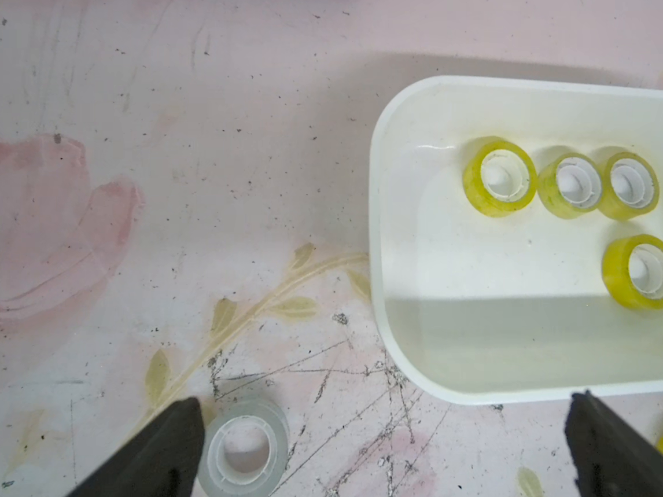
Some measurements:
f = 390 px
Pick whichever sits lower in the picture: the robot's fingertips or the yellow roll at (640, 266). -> the robot's fingertips
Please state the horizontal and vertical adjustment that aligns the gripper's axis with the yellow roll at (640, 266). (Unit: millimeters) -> right 188 / down 82
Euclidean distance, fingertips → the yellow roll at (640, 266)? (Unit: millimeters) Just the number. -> 268
